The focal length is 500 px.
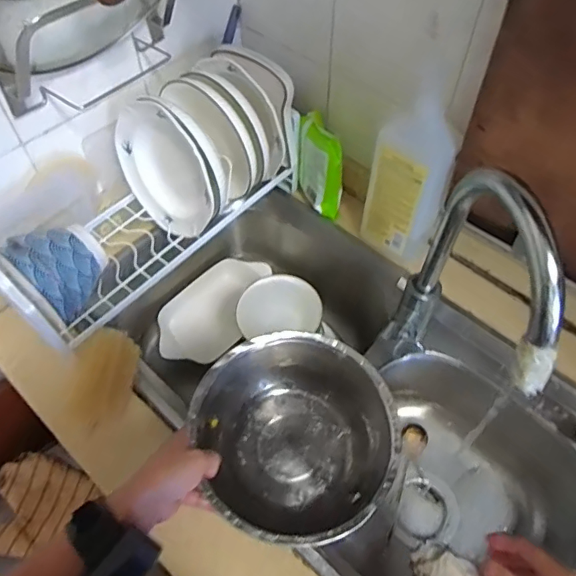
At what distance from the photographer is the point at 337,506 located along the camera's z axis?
53.4 centimetres

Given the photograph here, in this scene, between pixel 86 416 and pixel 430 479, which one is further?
pixel 430 479

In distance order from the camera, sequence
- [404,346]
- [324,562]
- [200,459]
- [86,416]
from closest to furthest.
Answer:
[200,459] → [324,562] → [86,416] → [404,346]

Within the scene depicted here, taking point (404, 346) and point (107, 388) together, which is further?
point (404, 346)

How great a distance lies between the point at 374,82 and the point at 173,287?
1.525 ft

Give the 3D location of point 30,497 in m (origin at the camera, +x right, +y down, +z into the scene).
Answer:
(-0.371, 0.302, 0.723)

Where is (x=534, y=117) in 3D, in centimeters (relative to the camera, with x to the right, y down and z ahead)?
(24.9, -17.3, 50.8)

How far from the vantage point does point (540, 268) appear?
1.257ft

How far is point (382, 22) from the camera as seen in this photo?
25.42 inches

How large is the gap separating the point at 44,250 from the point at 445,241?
45.6 centimetres

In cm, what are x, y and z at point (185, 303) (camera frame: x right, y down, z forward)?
(-18.5, 2.8, 91.1)

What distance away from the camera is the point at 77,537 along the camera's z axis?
402 mm

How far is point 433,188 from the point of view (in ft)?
2.166

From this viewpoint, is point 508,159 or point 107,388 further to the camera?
point 107,388

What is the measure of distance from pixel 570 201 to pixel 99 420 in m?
0.609

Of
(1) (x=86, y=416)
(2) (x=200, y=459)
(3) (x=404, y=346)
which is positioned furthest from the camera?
(3) (x=404, y=346)

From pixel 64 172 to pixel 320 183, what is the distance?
36.6 centimetres

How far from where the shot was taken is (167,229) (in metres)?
0.753

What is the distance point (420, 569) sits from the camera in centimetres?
67.1

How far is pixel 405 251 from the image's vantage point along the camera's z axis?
743mm

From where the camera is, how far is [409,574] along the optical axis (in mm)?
672

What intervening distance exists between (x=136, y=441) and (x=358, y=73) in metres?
0.582

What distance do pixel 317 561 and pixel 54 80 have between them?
2.138ft
